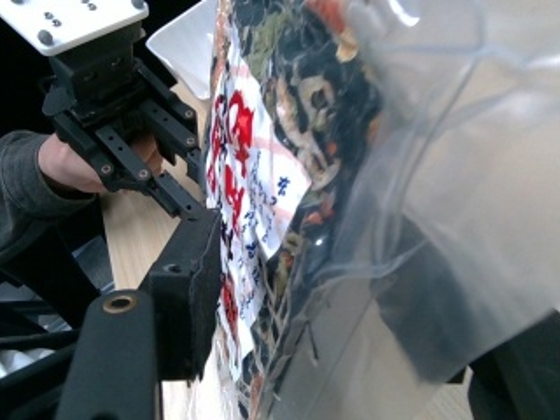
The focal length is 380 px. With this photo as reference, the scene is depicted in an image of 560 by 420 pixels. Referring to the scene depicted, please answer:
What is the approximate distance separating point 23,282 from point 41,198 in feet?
1.018

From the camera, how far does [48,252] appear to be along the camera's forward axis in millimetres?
537

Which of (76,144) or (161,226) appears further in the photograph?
(161,226)

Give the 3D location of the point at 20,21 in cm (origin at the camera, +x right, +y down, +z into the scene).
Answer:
(-13.5, -9.8, 19.0)

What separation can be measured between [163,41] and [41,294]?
42.7 cm

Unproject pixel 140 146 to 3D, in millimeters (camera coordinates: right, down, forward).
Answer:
(-100, -46, 269)

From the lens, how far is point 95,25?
203 mm

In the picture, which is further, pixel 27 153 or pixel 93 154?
pixel 27 153

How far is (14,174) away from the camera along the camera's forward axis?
31.0 centimetres

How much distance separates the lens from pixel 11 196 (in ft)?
1.044

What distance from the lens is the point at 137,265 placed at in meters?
0.308

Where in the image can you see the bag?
(275, 175)

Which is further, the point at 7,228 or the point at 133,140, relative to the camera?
the point at 7,228

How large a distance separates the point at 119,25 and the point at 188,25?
23.7 cm

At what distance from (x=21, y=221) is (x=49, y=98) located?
0.517 feet

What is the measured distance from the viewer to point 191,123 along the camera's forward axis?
25.6 centimetres

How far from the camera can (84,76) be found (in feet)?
0.733

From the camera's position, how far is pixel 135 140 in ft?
0.876
